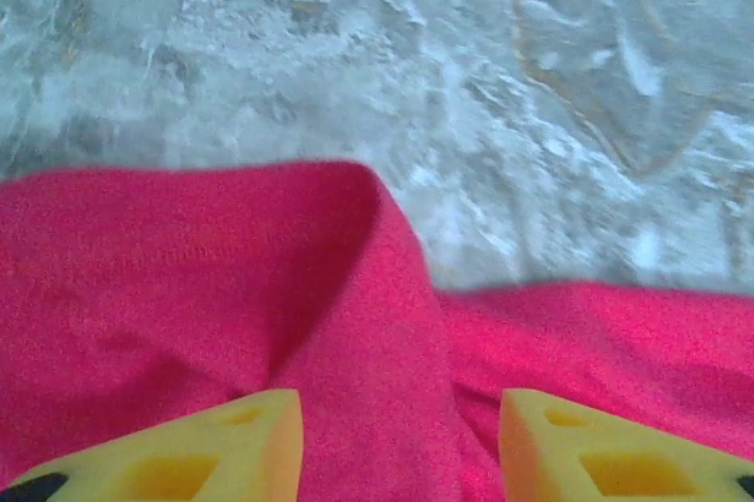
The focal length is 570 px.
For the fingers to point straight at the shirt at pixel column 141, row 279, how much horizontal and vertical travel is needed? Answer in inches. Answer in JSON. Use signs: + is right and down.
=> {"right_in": -2.3, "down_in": -0.1}
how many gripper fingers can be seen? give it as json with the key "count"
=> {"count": 2}
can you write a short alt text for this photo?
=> A robot gripper reaches toward folded bright pink fabric lying on a grey, stone-patterned surface.
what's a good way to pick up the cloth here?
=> pinch the raised fold in the middle between the fingers and lift it gently.
